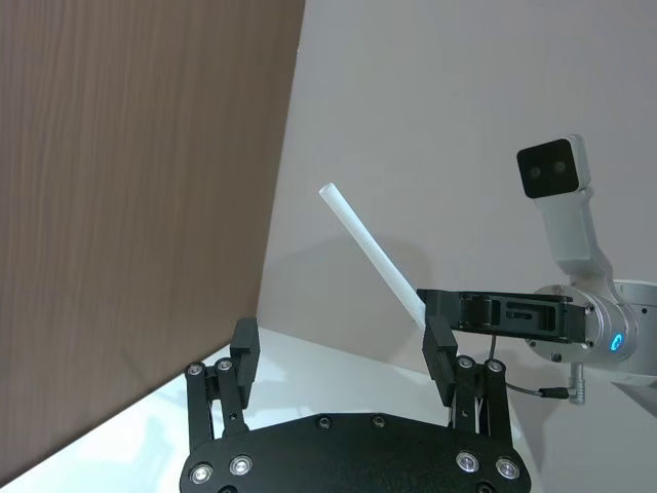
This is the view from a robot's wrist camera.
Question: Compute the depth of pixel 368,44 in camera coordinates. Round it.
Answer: 69 centimeters

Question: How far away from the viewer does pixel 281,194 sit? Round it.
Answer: 77 centimeters

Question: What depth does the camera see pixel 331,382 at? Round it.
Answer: 65 centimeters

